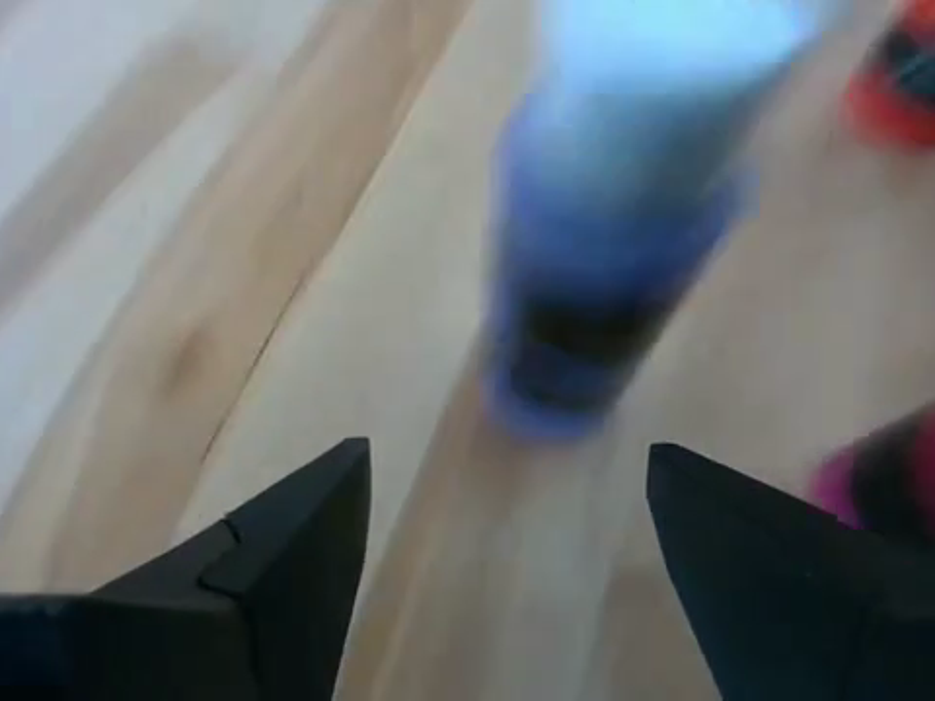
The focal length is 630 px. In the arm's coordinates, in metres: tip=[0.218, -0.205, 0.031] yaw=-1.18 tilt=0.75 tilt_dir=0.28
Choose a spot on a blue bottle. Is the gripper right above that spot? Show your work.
Blue bottle: pixel (614, 234)
Spot straight below the gripper: (484, 500)
Offset right in the image ≈ 0.007 m
Offset up in the image ≈ 0.022 m
Image right, in the arm's axes = (cos(yaw), sin(yaw)) = (cos(-1.18), sin(-1.18)) = (0.381, -0.925)
Image up, in the arm's axes = (-sin(yaw), cos(yaw)) = (0.925, 0.381)
Move = offset right × image right + offset up × image up = 0.007 × (0.381, -0.925) + 0.022 × (0.925, 0.381) = (0.023, 0.002) m
Goal = tip + move = (0.218, -0.205) + (0.023, 0.002) = (0.241, -0.203) m
Length of the move = √(0.023² + 0.002²) = 0.023 m
Lined up (within 0.02 m)? 0.023 ≥ 0.02, so no
